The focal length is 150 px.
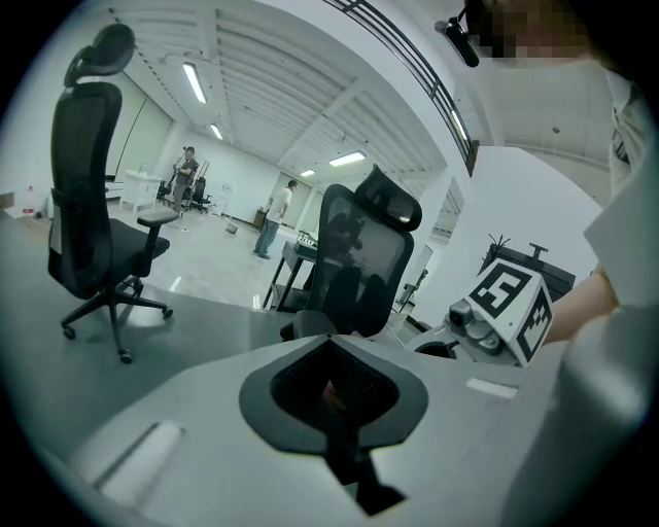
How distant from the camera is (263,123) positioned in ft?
8.762

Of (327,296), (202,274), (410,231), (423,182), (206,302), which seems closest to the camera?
(327,296)

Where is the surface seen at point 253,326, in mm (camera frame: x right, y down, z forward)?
(-557, 496, 1032)

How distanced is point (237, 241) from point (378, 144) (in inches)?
141.03

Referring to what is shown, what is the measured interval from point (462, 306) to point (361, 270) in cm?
44.1

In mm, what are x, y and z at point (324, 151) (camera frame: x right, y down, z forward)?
(-106, -2605, 3304)

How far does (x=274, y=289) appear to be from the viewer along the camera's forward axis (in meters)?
1.586

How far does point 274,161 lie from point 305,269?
13.976 ft

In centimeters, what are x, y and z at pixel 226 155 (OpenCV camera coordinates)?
(-349.5, -352.8, 411.3)

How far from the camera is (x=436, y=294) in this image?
87.13 inches

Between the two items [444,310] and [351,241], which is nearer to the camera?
[351,241]

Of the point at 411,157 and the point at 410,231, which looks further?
the point at 411,157

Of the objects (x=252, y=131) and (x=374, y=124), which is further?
(x=252, y=131)

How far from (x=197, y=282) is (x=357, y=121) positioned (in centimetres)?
310.6

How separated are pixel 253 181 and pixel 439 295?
6083 millimetres

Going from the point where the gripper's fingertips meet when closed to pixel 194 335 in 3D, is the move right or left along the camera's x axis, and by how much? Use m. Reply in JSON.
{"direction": "left", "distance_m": 0.810}

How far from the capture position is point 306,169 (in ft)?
15.343

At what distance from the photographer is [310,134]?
2480 millimetres

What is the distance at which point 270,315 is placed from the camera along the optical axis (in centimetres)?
124.0

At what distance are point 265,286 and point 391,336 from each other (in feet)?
6.132

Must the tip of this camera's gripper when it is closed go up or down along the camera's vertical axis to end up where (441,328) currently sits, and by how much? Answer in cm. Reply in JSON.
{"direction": "down", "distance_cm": 3.3}

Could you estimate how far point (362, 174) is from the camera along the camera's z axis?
3729mm

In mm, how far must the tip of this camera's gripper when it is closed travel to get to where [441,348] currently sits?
129

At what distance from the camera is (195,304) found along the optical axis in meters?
0.902

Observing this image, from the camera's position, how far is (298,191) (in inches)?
203.16

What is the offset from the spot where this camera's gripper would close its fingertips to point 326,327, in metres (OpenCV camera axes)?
(-0.012, 0.067, 0.152)

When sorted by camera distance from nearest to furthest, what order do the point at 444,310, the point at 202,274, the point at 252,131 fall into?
the point at 202,274, the point at 444,310, the point at 252,131
